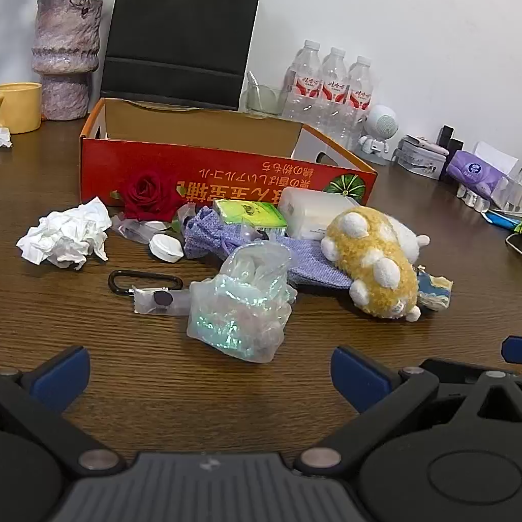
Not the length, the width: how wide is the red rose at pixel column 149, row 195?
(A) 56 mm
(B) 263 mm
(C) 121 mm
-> A
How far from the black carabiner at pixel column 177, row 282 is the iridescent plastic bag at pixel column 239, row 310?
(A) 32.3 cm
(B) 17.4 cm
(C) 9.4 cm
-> C
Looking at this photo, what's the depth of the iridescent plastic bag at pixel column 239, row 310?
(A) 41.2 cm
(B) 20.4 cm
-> B
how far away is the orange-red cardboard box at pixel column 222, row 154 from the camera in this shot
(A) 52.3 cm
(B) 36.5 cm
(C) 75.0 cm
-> B
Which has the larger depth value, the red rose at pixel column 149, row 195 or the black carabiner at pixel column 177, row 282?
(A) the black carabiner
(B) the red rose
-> B
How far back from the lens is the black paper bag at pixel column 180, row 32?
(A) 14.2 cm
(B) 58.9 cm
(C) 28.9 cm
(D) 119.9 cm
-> B
